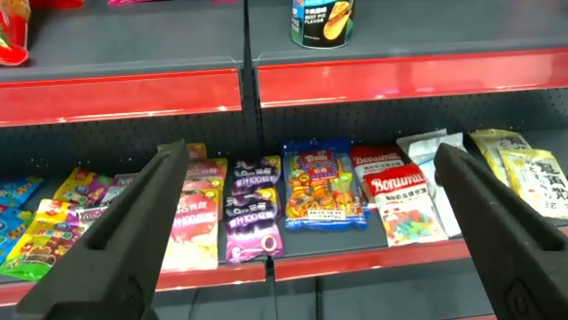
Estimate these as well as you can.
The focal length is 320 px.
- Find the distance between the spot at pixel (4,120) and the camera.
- I'd say 311 mm.
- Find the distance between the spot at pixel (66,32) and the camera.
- I'd say 370 mm.
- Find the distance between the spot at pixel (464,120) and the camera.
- I'd say 806 mm.
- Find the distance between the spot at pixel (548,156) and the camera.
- I'd say 745 mm.
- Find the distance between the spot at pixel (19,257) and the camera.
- I'd say 624 mm.
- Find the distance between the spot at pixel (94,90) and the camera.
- I'd say 304 mm.
